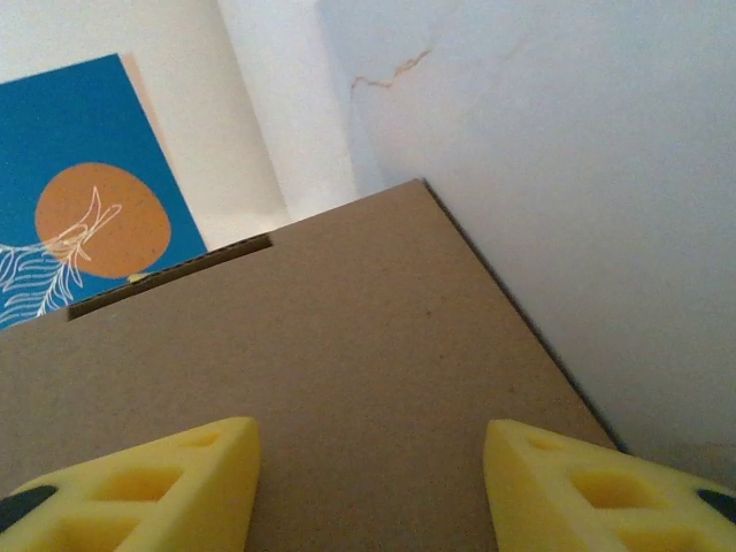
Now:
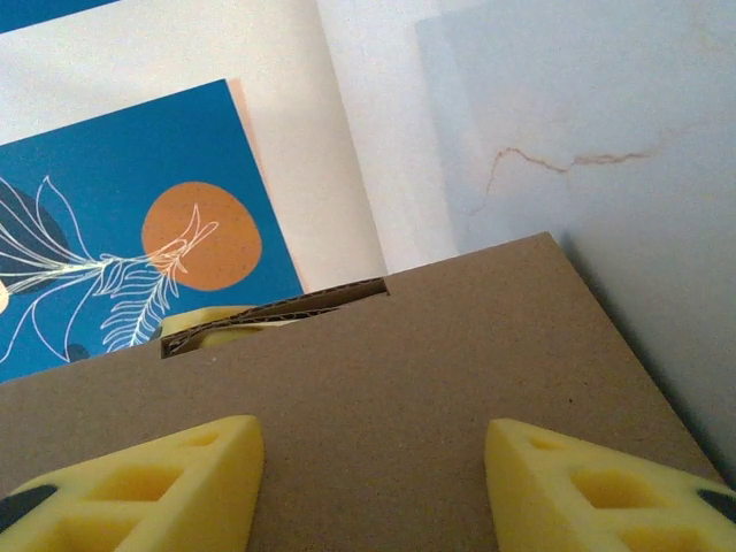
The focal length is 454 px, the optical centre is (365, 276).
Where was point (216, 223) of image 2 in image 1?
[119, 206]
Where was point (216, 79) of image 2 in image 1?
[108, 54]
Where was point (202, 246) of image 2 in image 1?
[106, 231]
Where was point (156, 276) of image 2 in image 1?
[56, 265]
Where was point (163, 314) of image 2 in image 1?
[67, 305]
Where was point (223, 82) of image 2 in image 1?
[115, 56]
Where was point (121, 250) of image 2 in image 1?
[12, 238]
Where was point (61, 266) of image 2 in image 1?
out of view
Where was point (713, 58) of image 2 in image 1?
out of view
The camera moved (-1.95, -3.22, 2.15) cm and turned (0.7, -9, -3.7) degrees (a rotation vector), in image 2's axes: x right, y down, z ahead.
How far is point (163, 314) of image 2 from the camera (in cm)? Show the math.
In image 1: (67, 305)
Lens distortion: small
With the camera's turn undone = (67, 305) rotated by (-0.7, 9, 3.7) degrees = (159, 292)
Shift in y = 292 - 314 = -22 px
Pixels from centre = 292 - 276 = 16 px
Depth = (focal length × move down - pixels from centre × move ahead) / shift = (454 × (-3.22) - 16 × 2.15) / (-22) = (-1461.88 - 34.4) / (-22) = -1496.28 / (-22) = 68.0 cm
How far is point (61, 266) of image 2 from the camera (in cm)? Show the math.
In image 1: out of view, so can't triangulate
Depth by eye ≈ 62.0 cm
